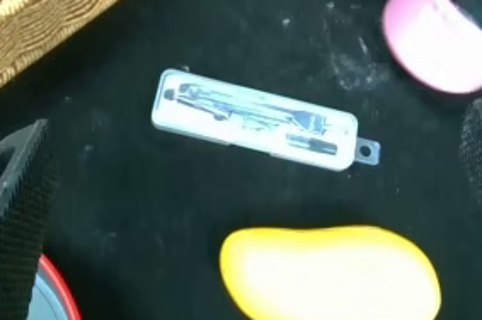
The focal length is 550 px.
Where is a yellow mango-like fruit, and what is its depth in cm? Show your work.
Position in the image: (329, 281)
Endpoints: (226, 283), (437, 279)
Span in the image = √((437 − 226)² + (283 − 279)²) = 211 px
Real span ≈ 11.2 cm
Distance from the camera = focal length × real span ÷ span in the image = 550 × 11.2 ÷ 211 = 29.2 cm
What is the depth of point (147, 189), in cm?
32.1
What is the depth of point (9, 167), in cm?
9.7
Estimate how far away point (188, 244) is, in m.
0.32
